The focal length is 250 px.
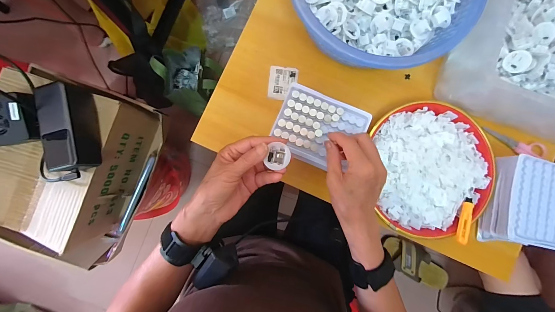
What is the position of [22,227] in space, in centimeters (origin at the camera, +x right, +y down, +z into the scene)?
(-41.5, 11.6, 40.7)

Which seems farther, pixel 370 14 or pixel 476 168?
pixel 476 168

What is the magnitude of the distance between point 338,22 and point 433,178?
283 millimetres

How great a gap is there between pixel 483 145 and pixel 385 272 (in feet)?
0.92

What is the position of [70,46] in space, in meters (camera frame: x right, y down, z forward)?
(-0.729, -0.385, 0.880)

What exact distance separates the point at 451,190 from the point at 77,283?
1295 millimetres

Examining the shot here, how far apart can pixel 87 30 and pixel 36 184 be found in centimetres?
57.8

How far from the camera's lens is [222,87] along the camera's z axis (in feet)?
1.39

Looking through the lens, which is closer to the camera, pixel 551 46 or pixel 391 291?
pixel 391 291

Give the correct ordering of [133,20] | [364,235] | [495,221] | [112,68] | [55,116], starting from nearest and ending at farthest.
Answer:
1. [364,235]
2. [55,116]
3. [495,221]
4. [133,20]
5. [112,68]

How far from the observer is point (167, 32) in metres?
0.62

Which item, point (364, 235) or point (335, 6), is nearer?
point (364, 235)

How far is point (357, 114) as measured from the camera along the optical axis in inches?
14.54

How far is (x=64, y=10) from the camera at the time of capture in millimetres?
665

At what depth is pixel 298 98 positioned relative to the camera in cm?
36.3

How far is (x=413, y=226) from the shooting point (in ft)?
1.35

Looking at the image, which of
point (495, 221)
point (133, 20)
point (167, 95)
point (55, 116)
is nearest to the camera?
point (55, 116)

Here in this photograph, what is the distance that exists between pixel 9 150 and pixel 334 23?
0.56 metres

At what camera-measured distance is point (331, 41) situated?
33.5cm

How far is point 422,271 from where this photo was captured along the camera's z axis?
2.951 ft

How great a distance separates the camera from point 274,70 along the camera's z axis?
1.407 feet

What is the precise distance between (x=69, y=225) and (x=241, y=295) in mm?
314

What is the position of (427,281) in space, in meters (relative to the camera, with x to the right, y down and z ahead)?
(0.533, 0.445, 0.888)
